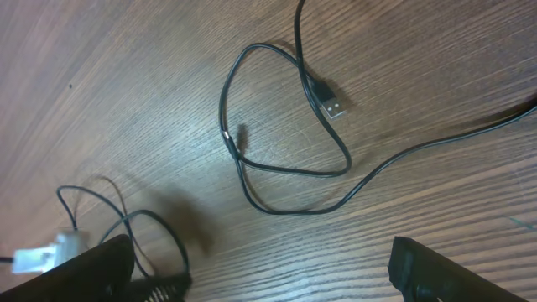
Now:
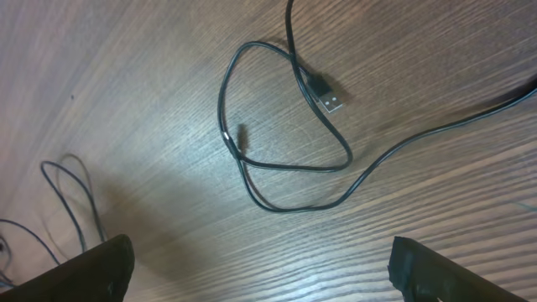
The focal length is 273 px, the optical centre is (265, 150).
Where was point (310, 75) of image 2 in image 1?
[314, 81]
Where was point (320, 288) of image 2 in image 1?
[311, 292]
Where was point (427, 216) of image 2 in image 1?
[421, 225]
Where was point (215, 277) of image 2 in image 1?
[205, 275]
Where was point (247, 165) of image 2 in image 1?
[246, 166]
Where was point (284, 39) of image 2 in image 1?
[291, 42]
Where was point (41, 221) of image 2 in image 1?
[29, 210]
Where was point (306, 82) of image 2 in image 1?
[311, 87]
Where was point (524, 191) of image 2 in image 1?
[516, 207]
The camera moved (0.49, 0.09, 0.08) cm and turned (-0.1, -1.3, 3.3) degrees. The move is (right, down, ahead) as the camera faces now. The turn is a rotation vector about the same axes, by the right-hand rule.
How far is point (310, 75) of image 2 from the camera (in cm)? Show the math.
Same point in image 1: (314, 81)
Lens distortion: small
Without the rotation = (314, 81) rotated by (0.1, 1.3, -3.3) degrees = (316, 77)
Disparity in x = 316 - 310 = 6 px, too small to triangulate
Depth by eye ~ 20.0 cm
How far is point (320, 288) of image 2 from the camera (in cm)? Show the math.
Same point in image 1: (311, 292)
Lens distortion: small
Without the rotation = (311, 292) rotated by (0.1, 1.3, -3.3) degrees = (325, 289)
Disparity in x = 325 - 320 = 5 px, too small to triangulate
Depth by eye ~ 24.7 cm
